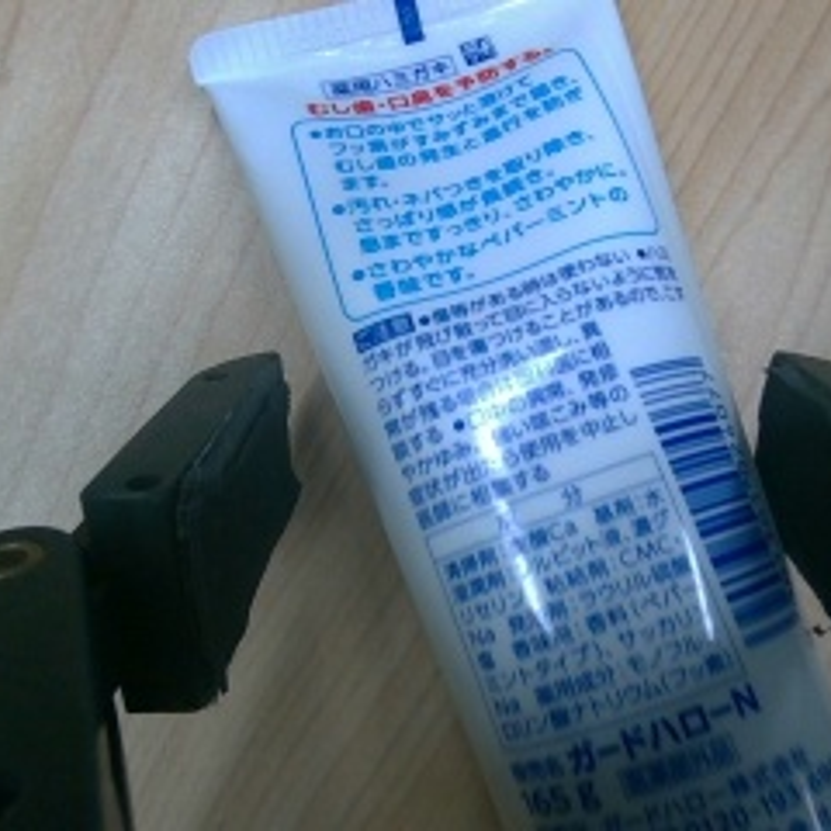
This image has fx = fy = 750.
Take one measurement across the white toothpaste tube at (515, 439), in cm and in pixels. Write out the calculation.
True size ≈ 4.3 cm
Edges: (373, 486), (722, 372)
Size in the image = √((722 − 373)² + (486 − 372)²) = 367 px
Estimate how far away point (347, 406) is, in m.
0.09
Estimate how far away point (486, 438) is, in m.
0.08
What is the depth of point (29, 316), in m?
0.11
